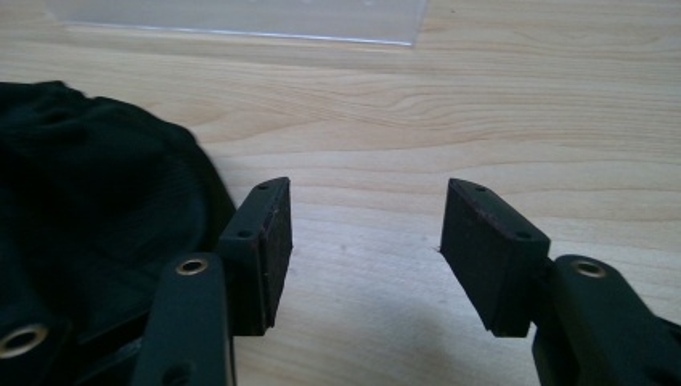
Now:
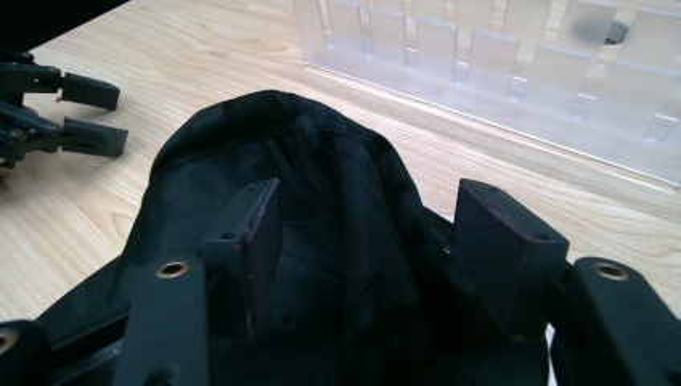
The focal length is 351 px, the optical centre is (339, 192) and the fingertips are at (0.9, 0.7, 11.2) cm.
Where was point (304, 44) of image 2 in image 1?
[59, 6]
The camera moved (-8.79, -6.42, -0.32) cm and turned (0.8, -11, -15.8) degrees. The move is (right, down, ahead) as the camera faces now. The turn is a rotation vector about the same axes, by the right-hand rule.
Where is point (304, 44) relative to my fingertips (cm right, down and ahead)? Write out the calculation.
In image 1: (59, 6)
Lens distortion: small
Without the rotation = (59, 6) rotated by (-0.8, 11, 15.8) degrees = (207, -21)
Disparity in x = 207 - 304 = -97 px
Pixels from centre = 207 - 339 = -132 px
Depth = (focal length × move right - pixels from centre × move ahead) / disparity = (351 × (-8.79) - (-132) × (-0.32)) / (-97) = (-3085.29 - 42.24) / (-97) = -3127.53 / (-97) = 32.2 cm
Right of the camera = (x - centre x) × depth / focal length = (304 - 339) × 32.2 / 351 = -3.2 cm
Down from the camera = (y - centre y) × depth / focal length = (44 - 192) × 32.2 / 351 = -13.6 cm
From the fingertips = (right, down, depth) - fingertips = (-3.2, -13.6, 32.2) - (0.9, 0.7, 11.2) = (-4.1, -14.3, 21.0) cm
Between the fingers? no
